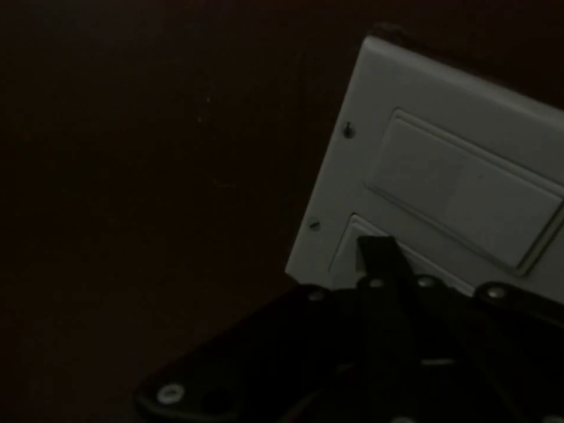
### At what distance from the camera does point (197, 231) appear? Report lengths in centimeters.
26.7

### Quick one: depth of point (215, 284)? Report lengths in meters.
0.275

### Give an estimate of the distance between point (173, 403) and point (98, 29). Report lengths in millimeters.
247

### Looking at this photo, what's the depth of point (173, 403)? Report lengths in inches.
3.3

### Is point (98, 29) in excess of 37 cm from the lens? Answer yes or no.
no

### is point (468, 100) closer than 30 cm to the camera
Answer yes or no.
yes

